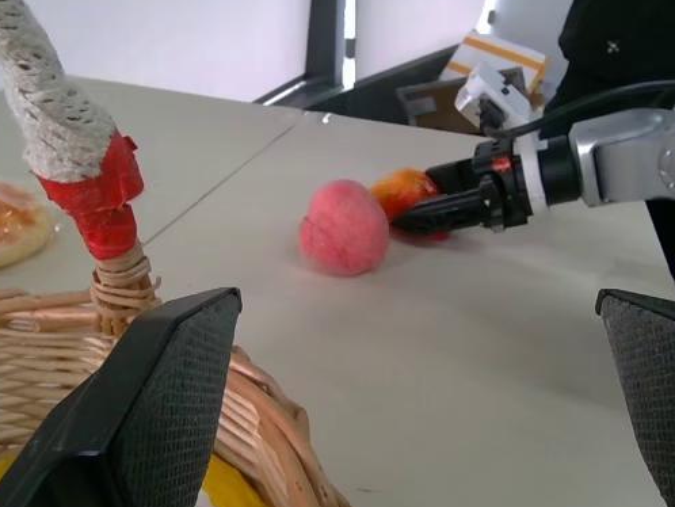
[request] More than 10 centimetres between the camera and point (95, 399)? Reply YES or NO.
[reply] NO.
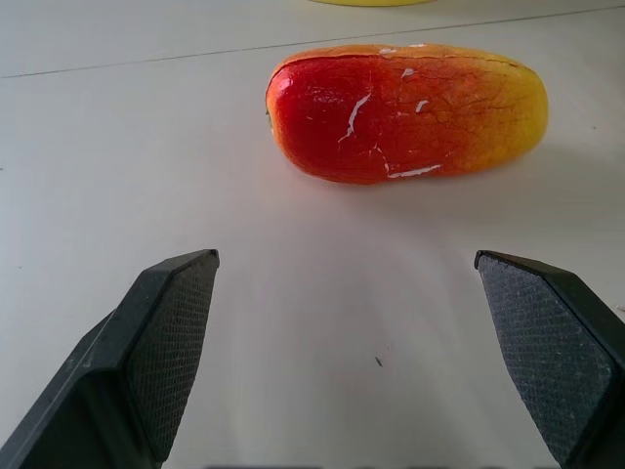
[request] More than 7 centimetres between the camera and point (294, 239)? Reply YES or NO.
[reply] YES.
